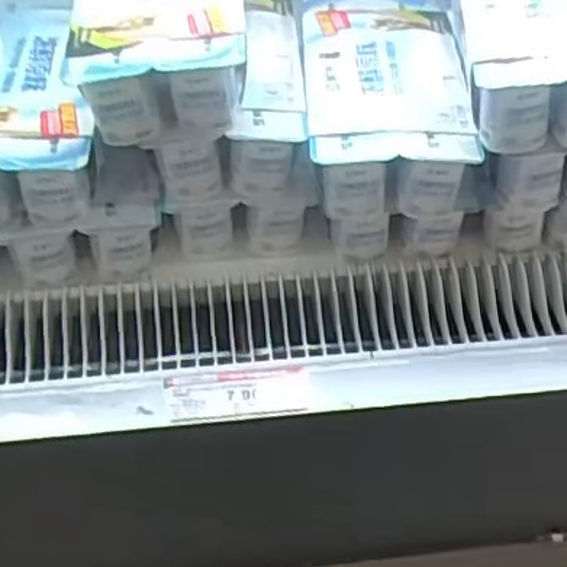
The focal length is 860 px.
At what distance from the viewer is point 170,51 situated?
0.593m

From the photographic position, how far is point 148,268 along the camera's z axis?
0.694 m

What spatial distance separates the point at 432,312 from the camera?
717 mm

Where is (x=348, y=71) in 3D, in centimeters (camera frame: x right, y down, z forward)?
(5.3, -17.1, 69.6)

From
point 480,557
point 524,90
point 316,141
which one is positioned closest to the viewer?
point 524,90

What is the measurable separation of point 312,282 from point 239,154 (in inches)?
4.94

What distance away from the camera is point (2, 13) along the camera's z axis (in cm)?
75.1

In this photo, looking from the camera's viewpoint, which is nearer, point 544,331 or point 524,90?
point 524,90

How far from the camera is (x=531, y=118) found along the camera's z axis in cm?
59.5

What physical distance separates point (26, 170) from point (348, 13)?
31.9cm

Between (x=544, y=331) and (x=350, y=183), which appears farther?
(x=544, y=331)

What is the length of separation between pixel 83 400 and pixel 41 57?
0.923 feet

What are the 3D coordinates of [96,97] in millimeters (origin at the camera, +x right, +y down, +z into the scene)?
(-130, -129, 604)

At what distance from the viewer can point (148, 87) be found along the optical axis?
596mm

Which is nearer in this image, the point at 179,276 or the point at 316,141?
the point at 316,141

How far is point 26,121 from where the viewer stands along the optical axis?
64.7cm

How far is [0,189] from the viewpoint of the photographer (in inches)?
24.95

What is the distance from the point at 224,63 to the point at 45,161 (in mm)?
145

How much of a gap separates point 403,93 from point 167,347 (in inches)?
10.94

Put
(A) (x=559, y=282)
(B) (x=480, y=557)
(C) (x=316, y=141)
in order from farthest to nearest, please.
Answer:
1. (B) (x=480, y=557)
2. (A) (x=559, y=282)
3. (C) (x=316, y=141)

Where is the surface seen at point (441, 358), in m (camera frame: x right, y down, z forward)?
(0.121, 0.058, 0.656)

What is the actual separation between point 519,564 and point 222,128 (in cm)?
49.3

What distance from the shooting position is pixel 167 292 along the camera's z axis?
68.7 cm
